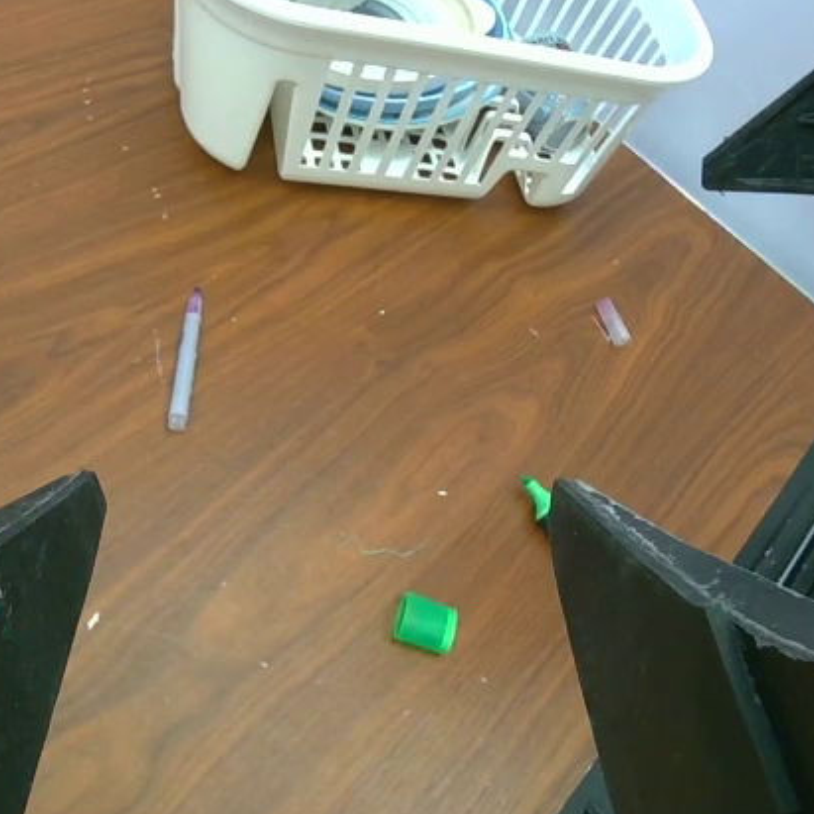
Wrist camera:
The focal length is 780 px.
Q: the green cap at column 424, row 622 how wide
[A] 6.1 cm [B] 3.2 cm [C] 11.4 cm
A: B
Q: What depth does the camera see the green cap at column 424, row 622 at?
[A] 24.2 cm [B] 41.5 cm [C] 14.1 cm
A: B
